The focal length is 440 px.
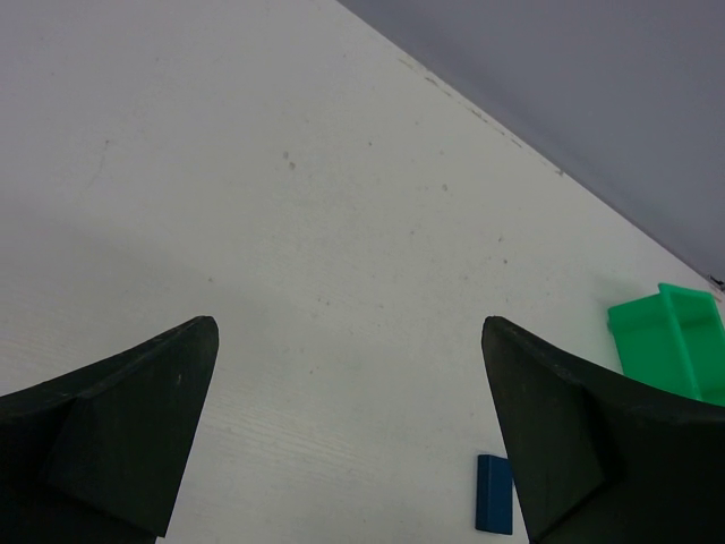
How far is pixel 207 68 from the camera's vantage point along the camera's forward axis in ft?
1.265

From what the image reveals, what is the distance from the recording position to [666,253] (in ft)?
2.415

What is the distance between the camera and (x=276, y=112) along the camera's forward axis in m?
0.409

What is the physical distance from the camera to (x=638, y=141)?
613 mm

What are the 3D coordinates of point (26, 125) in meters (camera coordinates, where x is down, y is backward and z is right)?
(-0.101, -0.294, -0.231)

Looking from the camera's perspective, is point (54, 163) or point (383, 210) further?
point (383, 210)

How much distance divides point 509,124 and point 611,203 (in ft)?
0.763

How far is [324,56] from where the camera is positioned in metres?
0.467

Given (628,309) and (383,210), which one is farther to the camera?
(628,309)

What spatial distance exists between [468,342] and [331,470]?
0.190 meters

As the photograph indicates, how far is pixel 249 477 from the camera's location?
0.950ft

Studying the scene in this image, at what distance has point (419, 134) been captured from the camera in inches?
19.87

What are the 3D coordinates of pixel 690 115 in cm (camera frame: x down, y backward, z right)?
(-20.9, -56.7, 41.7)

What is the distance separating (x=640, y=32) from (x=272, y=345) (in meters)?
0.528

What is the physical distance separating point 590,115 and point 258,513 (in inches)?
24.00

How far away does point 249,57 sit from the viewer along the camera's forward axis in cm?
41.4

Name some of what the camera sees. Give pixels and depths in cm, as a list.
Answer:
- green bin (673, 339): 50.6 cm

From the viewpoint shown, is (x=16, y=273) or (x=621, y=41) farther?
(x=621, y=41)
